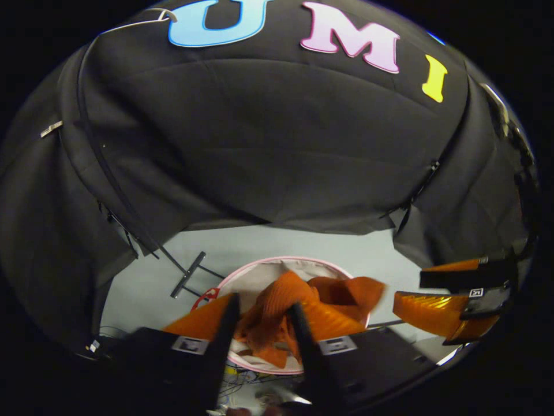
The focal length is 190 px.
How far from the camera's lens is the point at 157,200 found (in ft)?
2.514

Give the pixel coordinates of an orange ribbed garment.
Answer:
(293, 297)

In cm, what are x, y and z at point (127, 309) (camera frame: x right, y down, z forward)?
(-86.9, 68.0, 64.6)

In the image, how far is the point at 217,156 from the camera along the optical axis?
23.54 inches

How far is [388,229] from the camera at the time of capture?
42.86 inches

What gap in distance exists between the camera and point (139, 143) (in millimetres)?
497

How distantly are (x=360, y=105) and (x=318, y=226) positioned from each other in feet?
2.422

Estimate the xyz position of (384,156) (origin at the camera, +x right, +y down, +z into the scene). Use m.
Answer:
(0.439, -0.237, 0.629)

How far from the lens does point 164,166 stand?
609mm

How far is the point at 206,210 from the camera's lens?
0.864m

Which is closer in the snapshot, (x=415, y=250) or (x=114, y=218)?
(x=114, y=218)

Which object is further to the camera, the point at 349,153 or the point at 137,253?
the point at 137,253

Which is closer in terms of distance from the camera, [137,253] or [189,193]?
[189,193]

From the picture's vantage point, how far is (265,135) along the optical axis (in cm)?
54.5

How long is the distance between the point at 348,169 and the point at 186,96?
0.647 meters

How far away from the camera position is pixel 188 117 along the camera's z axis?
46.1 centimetres

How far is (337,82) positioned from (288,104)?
6.90 inches

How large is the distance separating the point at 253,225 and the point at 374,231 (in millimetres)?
780
